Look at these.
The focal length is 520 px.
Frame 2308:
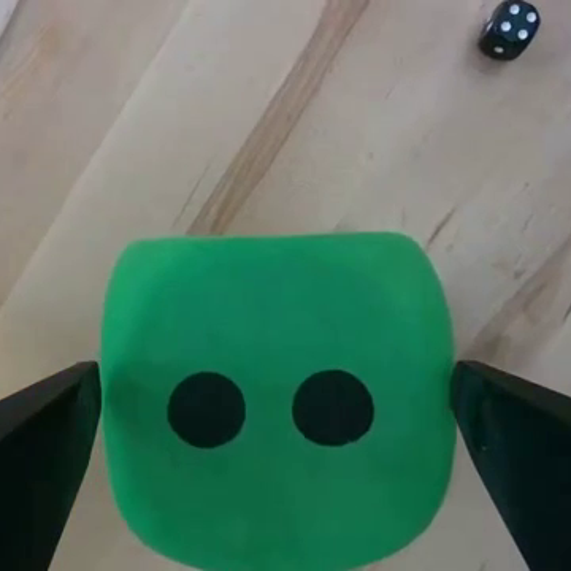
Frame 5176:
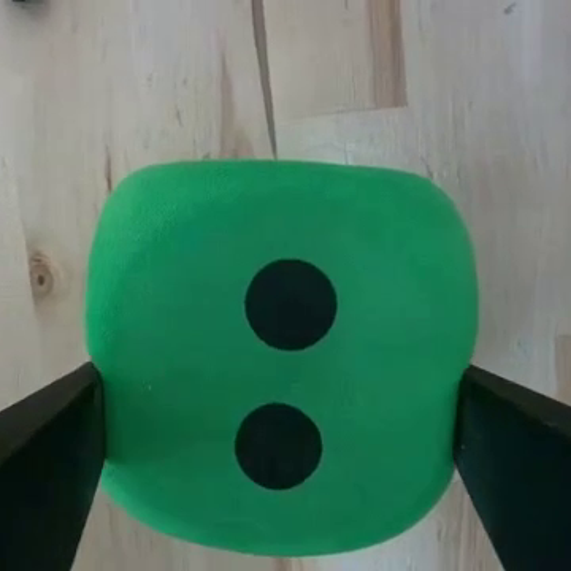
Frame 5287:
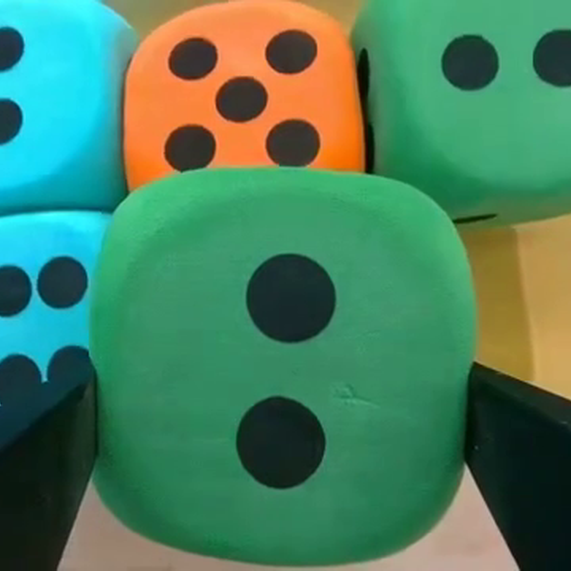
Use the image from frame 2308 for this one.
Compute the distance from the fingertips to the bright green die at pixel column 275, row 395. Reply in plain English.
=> Distance from the claw tips to the bright green die at pixel column 275, row 395 is estimated at 0.4 centimetres.
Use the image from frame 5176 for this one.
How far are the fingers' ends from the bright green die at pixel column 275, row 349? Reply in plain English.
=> The straight-line distance between the gripper tips and the bright green die at pixel column 275, row 349 is 1.7 centimetres.
